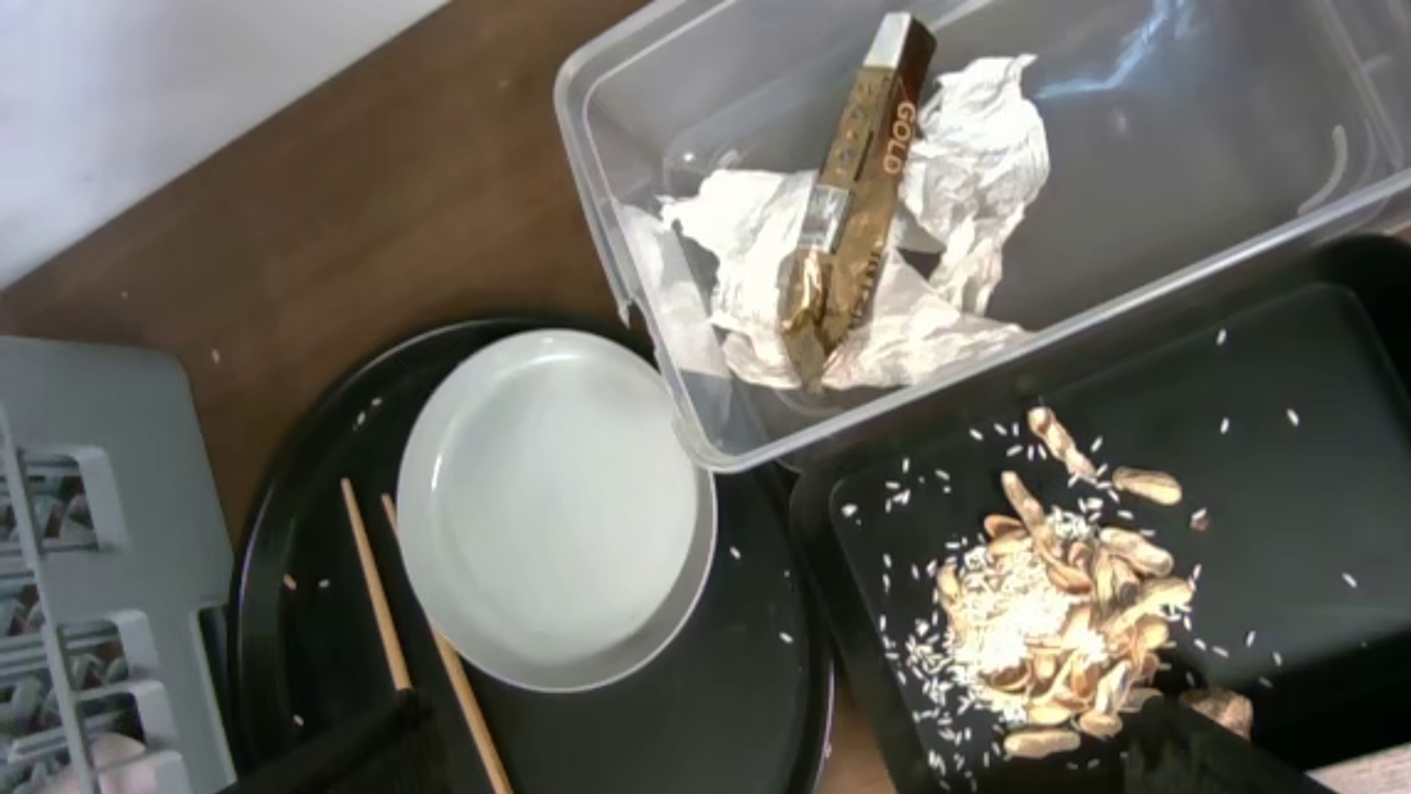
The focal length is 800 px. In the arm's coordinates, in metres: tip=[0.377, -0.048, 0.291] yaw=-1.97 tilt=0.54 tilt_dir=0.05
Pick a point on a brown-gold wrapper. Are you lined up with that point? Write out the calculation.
Brown-gold wrapper: at (849, 149)
Spot straight below the gripper: (942, 550)
Offset right in the picture ≈ -0.038 m
Offset up in the picture ≈ 0.183 m
Picture right, in the arm's axes = (cos(yaw), sin(yaw)) = (cos(-1.97), sin(-1.97)) = (-0.389, -0.921)
Picture up, in the arm's axes = (-sin(yaw), cos(yaw)) = (0.921, -0.389)
Move = offset right * picture right + offset up * picture up = -0.038 * (-0.389, -0.921) + 0.183 * (0.921, -0.389) = (0.183, -0.036) m
Target = tip + move = (0.377, -0.048) + (0.183, -0.036) = (0.560, -0.084) m
Length of the move = sqrt(0.183^2 + (-0.036)^2) = 0.187 m
Lined up (within 0.02 m)? 0.187 >= 0.02, so no
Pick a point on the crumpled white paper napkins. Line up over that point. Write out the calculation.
Crumpled white paper napkins: at (728, 247)
Spot straight below the gripper: (942, 550)
Offset right in the picture ≈ -0.099 m
Offset up in the picture ≈ 0.144 m
Picture right, in the arm's axes = (cos(yaw), sin(yaw)) = (cos(-1.97), sin(-1.97)) = (-0.389, -0.921)
Picture up, in the arm's axes = (-sin(yaw), cos(yaw)) = (0.921, -0.389)
Move = offset right * picture right + offset up * picture up = -0.099 * (-0.389, -0.921) + 0.144 * (0.921, -0.389) = (0.171, 0.035) m
Target = tip + move = (0.377, -0.048) + (0.171, 0.035) = (0.548, -0.013) m
Length of the move = sqrt(0.171^2 + 0.035^2) = 0.175 m
Lined up before moving (within 0.02 m)? 0.175 >= 0.02, so no
